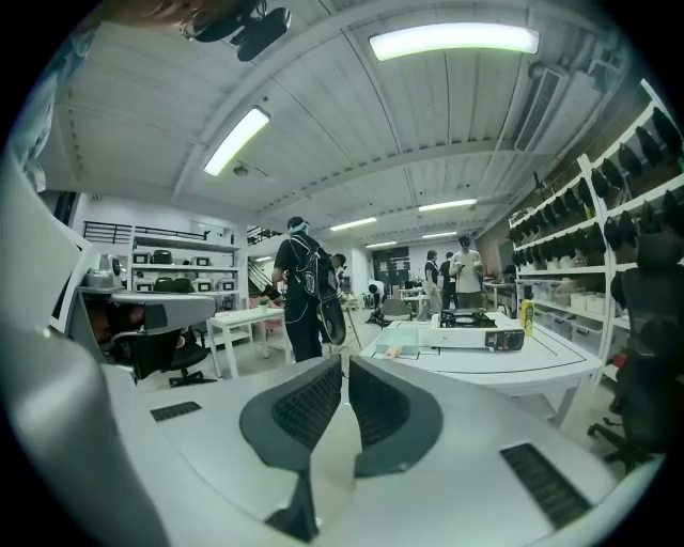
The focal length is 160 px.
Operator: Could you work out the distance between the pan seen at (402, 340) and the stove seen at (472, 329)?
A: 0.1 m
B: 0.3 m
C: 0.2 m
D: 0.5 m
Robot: B: 0.3 m
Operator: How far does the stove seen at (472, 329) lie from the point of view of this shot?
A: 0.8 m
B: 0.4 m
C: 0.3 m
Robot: B: 0.4 m
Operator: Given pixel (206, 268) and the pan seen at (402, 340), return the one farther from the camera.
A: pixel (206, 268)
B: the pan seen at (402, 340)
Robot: A: pixel (206, 268)
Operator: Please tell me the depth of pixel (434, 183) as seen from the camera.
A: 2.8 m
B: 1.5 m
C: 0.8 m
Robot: A: 2.8 m
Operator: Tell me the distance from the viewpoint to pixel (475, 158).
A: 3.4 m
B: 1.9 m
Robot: B: 1.9 m
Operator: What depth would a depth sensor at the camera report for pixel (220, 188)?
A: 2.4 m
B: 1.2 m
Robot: A: 2.4 m
